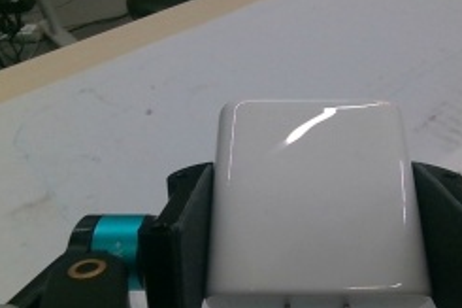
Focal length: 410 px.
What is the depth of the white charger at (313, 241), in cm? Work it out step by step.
Actual span ≈ 4.1 cm
Opposite edges: (212, 241), (421, 241)
Span in pixels = 421 - 212 = 209 px
Distance = focal length × actual span / span in pixels = 410 × 4.1 / 209 = 8.0 cm
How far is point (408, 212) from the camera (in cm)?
8.2
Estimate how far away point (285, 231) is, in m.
0.079
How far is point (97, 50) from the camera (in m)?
0.392
